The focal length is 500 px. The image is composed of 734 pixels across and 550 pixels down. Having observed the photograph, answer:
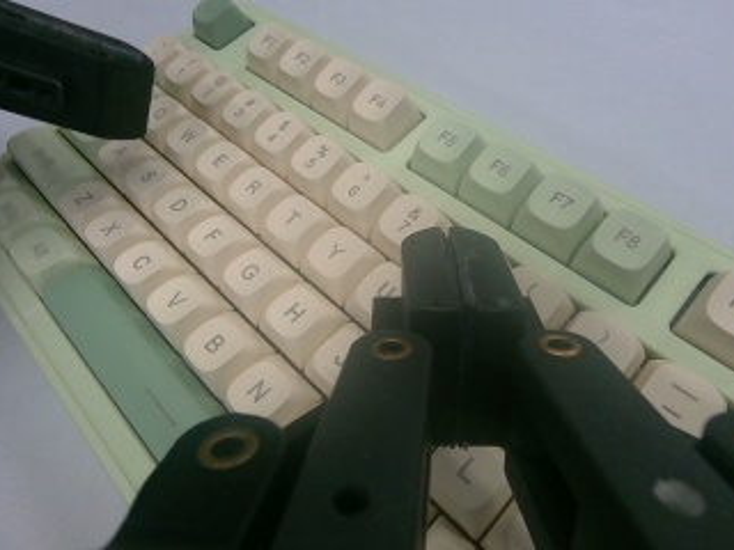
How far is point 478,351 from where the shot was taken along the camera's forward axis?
7.5cm

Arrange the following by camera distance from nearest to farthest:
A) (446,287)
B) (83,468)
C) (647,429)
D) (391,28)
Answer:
(647,429)
(446,287)
(83,468)
(391,28)

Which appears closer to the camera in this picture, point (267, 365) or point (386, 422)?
point (386, 422)

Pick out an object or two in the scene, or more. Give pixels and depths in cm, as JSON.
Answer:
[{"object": "keyboard", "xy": [267, 216], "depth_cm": 14.8}]

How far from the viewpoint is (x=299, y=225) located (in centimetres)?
14.3

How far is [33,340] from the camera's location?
151mm

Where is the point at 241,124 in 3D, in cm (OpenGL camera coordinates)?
(-4.1, 4.9, -16.8)

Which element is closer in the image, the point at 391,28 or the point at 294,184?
the point at 294,184

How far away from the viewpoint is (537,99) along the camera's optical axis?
0.20 m

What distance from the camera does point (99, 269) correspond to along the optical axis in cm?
15.6

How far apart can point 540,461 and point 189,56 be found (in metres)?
0.19

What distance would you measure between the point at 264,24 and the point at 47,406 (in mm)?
160

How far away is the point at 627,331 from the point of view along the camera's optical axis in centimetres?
10.5

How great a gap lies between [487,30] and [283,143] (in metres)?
0.14

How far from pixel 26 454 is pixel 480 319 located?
14.9cm

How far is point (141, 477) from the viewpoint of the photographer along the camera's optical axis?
0.12 metres

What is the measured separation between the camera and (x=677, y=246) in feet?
0.39

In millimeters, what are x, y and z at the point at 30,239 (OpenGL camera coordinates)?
(-102, 11, -161)
